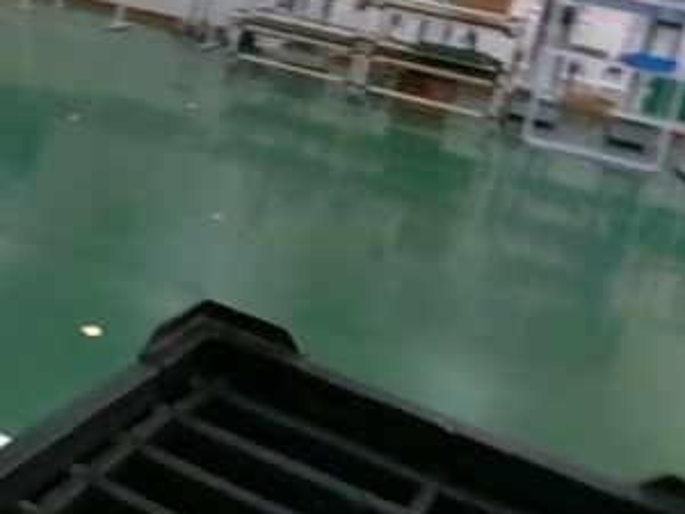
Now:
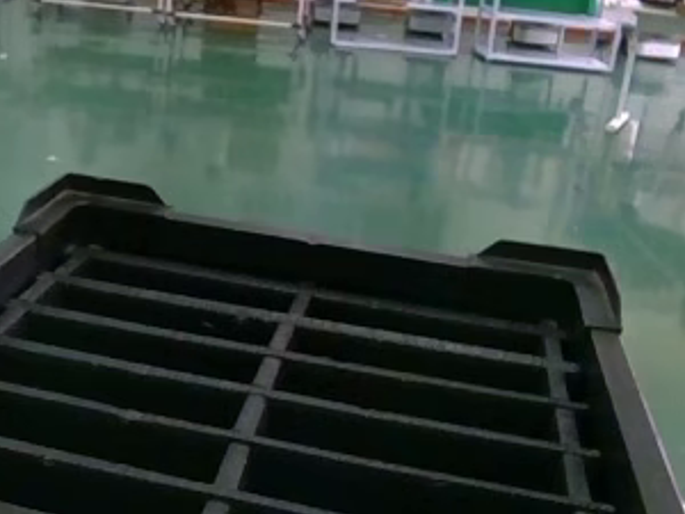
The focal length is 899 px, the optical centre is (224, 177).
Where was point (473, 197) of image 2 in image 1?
[653, 328]
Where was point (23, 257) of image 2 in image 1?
[144, 388]
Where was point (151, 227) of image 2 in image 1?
[281, 376]
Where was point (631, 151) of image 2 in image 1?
out of view
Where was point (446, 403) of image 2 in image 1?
out of view
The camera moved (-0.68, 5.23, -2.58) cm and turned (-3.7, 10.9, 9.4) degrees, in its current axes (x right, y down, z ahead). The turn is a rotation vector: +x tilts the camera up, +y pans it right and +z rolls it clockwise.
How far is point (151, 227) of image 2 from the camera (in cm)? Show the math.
Same point in image 1: (281, 376)
Lens distortion: small
Corrected for the turn = (281, 376) rotated by (3.7, -10.9, -9.4) degrees = (137, 319)
Disparity in y = 319 - 227 = 92 px
Pixels from centre = 319 - 177 = 142 px
Depth = (focal length * move down - pixels from centre * move ahead) / disparity = (899 * 5.23 - 142 * (-2.58)) / 92 = (4701.77 - (-366.36)) / 92 = 5068.13 / 92 = 55.1 cm
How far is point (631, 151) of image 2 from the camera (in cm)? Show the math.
Same point in image 1: out of view, so can't triangulate
Depth by eye ≈ 423.3 cm
